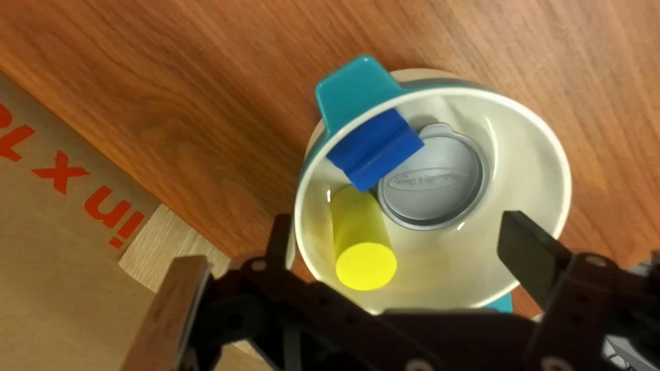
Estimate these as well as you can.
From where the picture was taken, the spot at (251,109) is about 0.213 metres away.
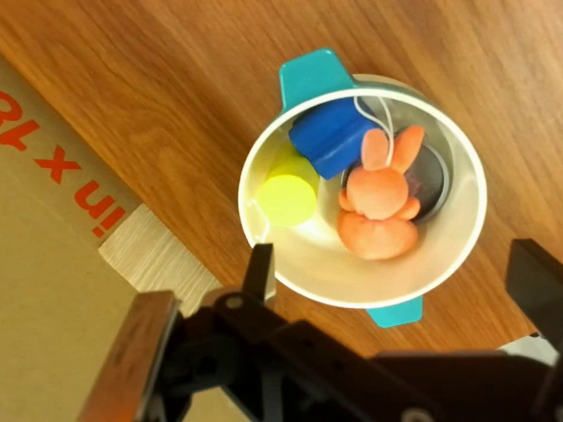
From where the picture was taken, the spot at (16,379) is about 0.234 metres away.
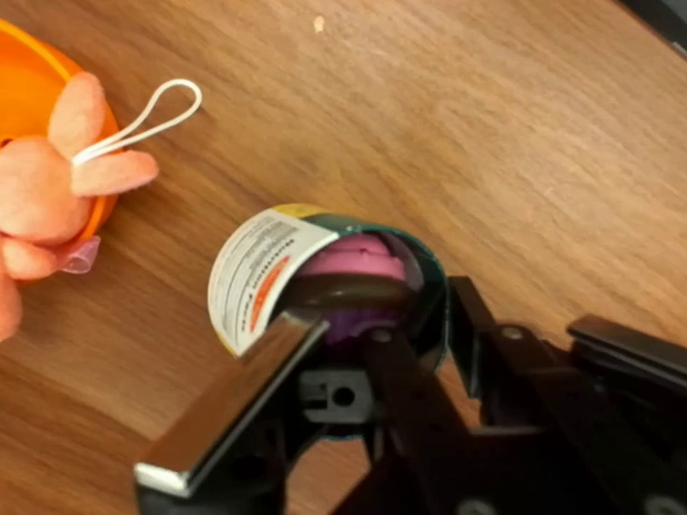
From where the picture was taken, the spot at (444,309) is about 0.153 metres away.
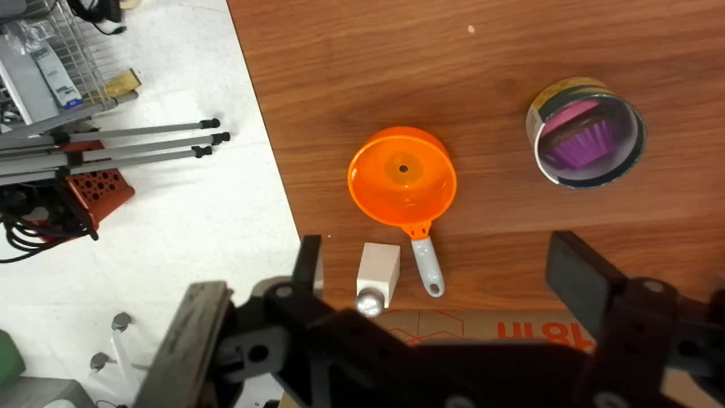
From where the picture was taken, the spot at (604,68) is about 0.303 metres away.
